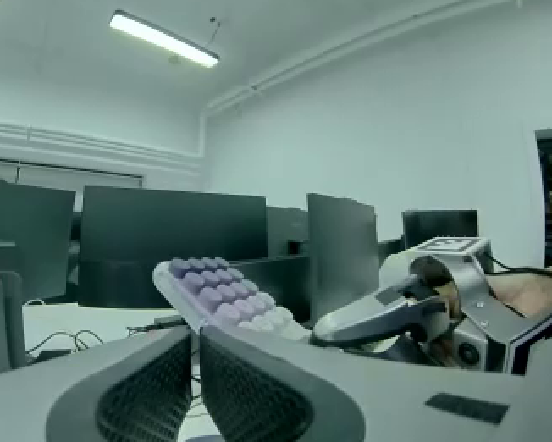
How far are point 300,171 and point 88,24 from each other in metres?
2.984

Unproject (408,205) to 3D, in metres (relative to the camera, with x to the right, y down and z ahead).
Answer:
(1.209, -0.125, 2.355)

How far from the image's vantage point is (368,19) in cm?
209.1

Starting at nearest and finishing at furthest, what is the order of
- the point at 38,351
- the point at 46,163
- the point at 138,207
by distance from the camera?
the point at 38,351
the point at 138,207
the point at 46,163

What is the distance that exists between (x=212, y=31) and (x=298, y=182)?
80.76 inches

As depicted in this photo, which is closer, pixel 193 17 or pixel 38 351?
pixel 38 351

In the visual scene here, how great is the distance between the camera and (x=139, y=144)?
105.85 inches

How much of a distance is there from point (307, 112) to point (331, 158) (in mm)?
640

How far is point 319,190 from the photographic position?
9.367 ft

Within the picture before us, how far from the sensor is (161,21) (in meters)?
2.166

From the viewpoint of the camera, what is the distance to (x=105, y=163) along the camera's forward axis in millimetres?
2803

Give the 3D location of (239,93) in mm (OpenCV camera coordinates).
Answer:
(-412, -1683, 3159)

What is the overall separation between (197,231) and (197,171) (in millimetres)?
3520

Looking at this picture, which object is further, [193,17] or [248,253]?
[193,17]

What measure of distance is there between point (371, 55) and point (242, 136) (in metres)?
1.892

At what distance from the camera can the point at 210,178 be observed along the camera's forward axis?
383.1 cm

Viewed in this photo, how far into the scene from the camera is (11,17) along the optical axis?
122.7cm

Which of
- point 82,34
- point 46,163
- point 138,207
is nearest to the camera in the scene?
point 138,207

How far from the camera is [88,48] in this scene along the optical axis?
7.075 feet

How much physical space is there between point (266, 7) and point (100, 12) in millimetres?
1806

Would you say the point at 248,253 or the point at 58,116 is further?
the point at 58,116

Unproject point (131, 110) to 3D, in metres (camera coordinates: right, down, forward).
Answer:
(-1.815, -1.465, 2.776)

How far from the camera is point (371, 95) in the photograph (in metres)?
2.524
